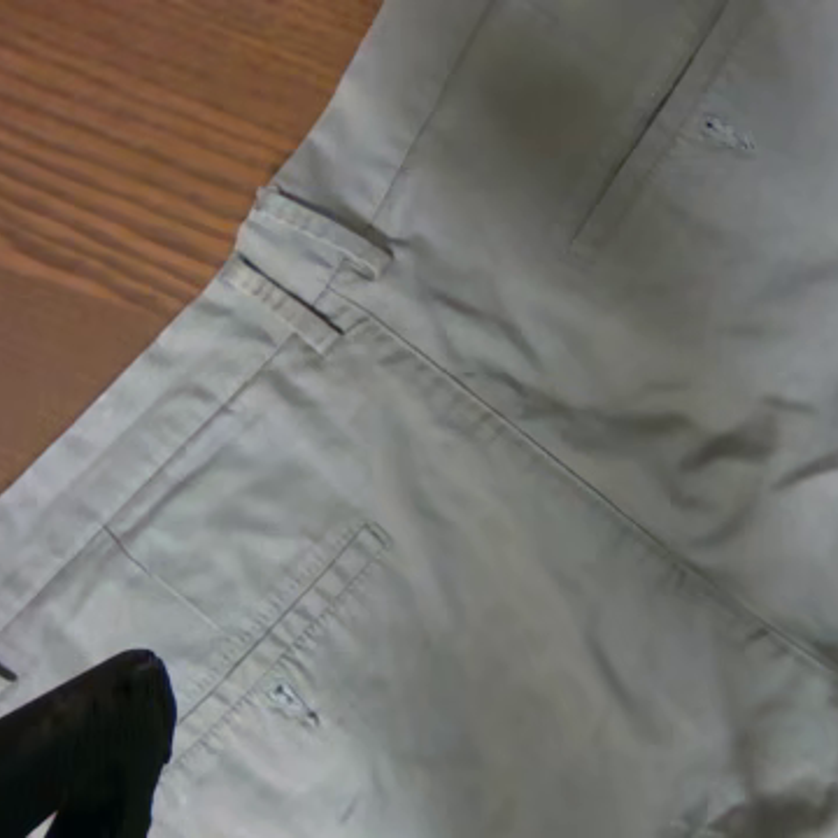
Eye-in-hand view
Compared with the jaws, the cloth at (704, 373) is off to the right.
In the gripper's forward direction, the gap from the tips to the cloth at (704, 373) measures 0.21 metres.
